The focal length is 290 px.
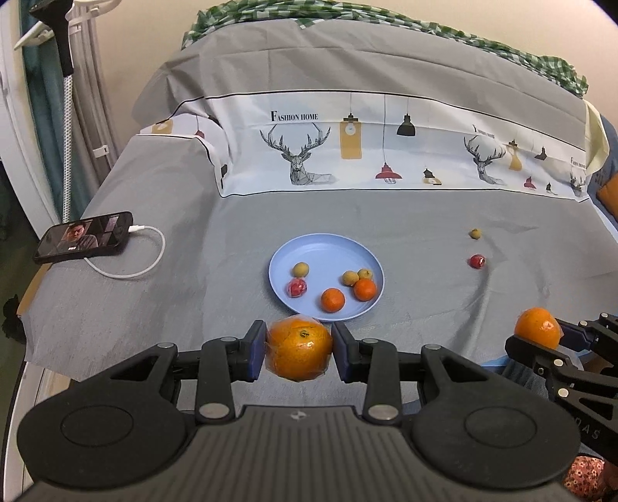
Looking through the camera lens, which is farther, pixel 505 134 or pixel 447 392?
pixel 505 134

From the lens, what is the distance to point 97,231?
32.5cm

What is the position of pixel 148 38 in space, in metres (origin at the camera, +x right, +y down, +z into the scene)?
(-0.524, -0.752, 0.659)

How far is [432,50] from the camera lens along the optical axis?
62.4cm

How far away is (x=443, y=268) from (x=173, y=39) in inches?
41.28

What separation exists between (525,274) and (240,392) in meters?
0.642

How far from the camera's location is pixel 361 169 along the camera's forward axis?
789 millimetres

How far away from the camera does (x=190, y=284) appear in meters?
0.435

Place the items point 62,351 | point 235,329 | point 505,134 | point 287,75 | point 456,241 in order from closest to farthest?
point 62,351, point 235,329, point 456,241, point 287,75, point 505,134

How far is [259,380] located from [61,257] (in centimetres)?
33.2

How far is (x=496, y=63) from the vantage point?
62.6cm

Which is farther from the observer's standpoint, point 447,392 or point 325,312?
point 325,312

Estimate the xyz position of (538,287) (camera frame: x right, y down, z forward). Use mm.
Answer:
(543, 67, 491)

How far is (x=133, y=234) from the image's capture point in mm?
350

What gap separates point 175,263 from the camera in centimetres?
40.0

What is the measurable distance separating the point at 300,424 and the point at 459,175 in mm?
953

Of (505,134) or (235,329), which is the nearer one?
(235,329)

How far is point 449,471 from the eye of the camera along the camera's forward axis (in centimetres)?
3.8

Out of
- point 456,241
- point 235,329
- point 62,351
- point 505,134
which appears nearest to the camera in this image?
point 62,351

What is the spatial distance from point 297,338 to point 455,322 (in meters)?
0.431

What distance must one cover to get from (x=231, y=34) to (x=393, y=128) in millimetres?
542

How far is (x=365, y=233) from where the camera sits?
24.28 inches

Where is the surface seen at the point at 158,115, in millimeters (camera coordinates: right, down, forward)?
(-423, -425, 701)
